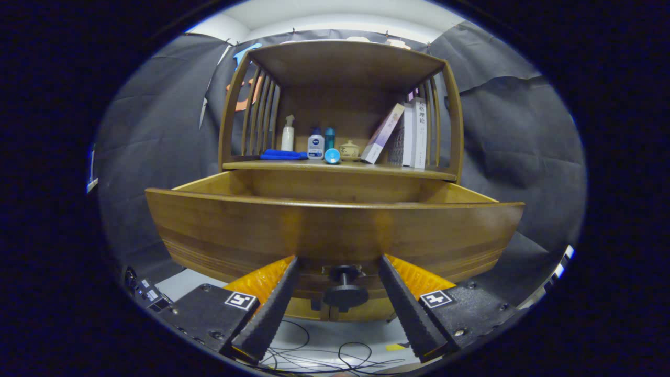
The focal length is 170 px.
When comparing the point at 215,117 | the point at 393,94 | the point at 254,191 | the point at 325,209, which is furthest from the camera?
the point at 215,117

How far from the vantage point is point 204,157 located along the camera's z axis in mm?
869

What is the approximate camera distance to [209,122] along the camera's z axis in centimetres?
81.6

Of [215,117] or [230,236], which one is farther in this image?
[215,117]

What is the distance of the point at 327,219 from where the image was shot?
12.6 centimetres

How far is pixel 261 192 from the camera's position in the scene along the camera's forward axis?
39.2cm

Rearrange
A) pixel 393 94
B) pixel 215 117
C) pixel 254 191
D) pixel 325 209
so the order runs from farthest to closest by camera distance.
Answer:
1. pixel 215 117
2. pixel 393 94
3. pixel 254 191
4. pixel 325 209

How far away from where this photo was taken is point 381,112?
24.09 inches

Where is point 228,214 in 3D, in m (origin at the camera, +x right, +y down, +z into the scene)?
(-0.094, 0.019, 0.125)

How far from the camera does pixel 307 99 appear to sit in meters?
0.60

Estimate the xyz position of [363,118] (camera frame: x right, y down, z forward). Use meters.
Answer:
(0.101, -0.359, 0.624)

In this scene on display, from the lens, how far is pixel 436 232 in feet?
0.44

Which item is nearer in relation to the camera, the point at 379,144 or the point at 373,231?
the point at 373,231

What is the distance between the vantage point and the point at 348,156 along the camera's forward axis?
1.970ft

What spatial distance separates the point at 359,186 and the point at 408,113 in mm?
334

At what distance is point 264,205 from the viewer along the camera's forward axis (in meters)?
0.12

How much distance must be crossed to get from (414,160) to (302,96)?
21.23 inches

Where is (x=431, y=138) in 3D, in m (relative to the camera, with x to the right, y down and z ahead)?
(0.282, -0.198, 0.439)

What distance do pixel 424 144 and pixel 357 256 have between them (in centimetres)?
46.8

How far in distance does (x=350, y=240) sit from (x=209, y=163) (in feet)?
3.86

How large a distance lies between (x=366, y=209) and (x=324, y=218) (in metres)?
0.03

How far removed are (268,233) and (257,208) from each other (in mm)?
26
